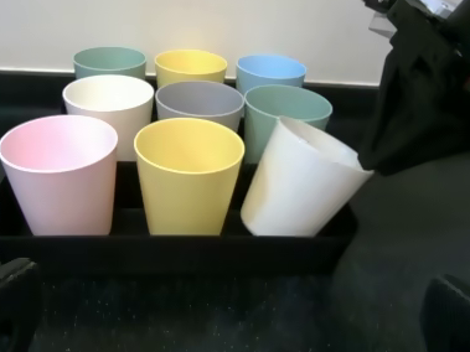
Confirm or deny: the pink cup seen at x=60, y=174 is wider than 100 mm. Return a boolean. false
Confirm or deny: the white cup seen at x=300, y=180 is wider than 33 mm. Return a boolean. true
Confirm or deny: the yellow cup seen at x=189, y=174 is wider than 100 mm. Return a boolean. false
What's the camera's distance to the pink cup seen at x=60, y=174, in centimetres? 23.5
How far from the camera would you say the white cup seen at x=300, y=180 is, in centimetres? 25.7
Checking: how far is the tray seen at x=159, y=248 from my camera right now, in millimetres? 266
